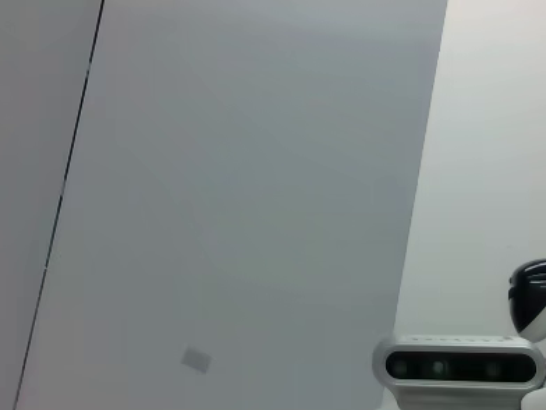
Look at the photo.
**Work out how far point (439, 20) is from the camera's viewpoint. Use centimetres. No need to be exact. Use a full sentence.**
The range from the camera to point (439, 20) is 97 centimetres.

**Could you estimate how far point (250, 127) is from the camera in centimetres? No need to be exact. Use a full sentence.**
From the lens, point (250, 127) is about 97 centimetres away.

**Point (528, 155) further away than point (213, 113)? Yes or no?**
yes

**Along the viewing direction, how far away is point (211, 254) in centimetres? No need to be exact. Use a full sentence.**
Point (211, 254) lies at roughly 95 centimetres from the camera.

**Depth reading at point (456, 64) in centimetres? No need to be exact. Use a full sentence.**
The camera is separated from point (456, 64) by 262 centimetres.

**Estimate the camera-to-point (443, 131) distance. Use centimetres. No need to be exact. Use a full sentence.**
The z-distance from the camera to point (443, 131) is 258 centimetres.

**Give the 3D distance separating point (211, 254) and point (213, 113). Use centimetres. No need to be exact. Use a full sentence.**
Point (211, 254) and point (213, 113) are 16 centimetres apart.

